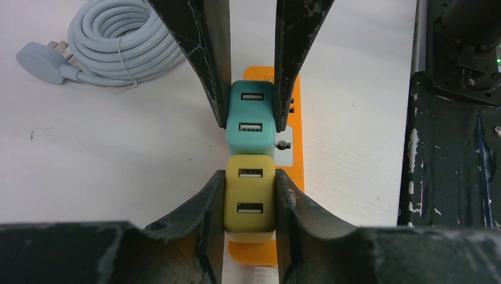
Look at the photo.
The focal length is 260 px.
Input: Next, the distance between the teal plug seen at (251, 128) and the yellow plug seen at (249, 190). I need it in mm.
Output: 31 millimetres
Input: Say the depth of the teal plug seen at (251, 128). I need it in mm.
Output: 131 millimetres
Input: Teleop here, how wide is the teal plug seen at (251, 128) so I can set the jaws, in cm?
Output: 2.4 centimetres
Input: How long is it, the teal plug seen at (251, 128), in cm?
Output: 4.0 centimetres
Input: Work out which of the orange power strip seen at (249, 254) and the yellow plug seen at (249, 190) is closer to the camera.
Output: the yellow plug
